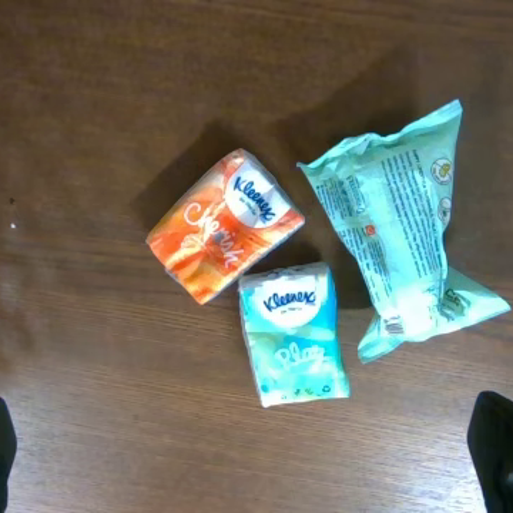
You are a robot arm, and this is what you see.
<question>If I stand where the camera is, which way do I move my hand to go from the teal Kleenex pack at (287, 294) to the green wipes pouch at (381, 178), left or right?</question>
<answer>right</answer>
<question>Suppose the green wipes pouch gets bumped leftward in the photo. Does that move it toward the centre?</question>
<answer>yes</answer>
